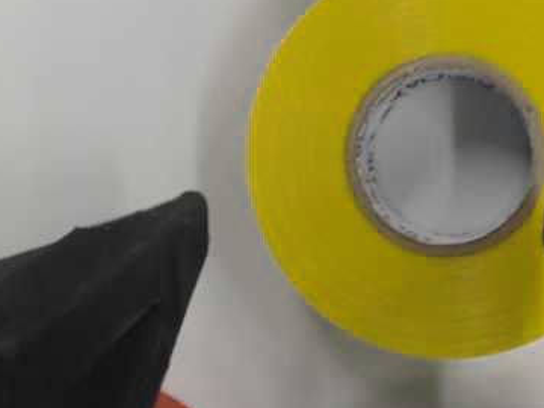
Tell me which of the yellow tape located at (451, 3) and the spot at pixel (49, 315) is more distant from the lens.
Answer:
The yellow tape located at (451, 3) is further away.
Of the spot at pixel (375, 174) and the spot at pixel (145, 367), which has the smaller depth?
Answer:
That's the spot at pixel (145, 367).
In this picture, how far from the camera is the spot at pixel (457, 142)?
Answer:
Approximately 187 mm.
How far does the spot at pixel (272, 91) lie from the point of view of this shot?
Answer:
Depth: 177 mm.
